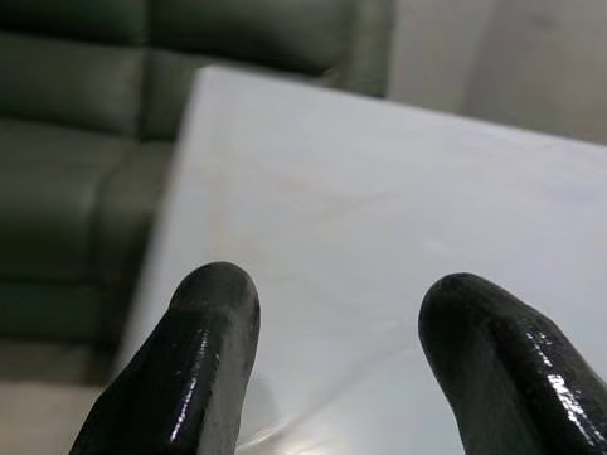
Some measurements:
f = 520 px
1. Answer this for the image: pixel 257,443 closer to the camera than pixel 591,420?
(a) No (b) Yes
a
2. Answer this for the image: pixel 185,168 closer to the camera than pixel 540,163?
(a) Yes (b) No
a
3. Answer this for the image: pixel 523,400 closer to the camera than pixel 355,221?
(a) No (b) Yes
b
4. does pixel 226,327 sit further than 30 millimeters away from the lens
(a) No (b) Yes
b
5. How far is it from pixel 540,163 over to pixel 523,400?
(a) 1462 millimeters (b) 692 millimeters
b
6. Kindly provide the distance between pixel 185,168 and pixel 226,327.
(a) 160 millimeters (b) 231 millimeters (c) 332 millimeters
c
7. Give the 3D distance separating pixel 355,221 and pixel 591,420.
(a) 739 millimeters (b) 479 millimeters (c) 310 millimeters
c
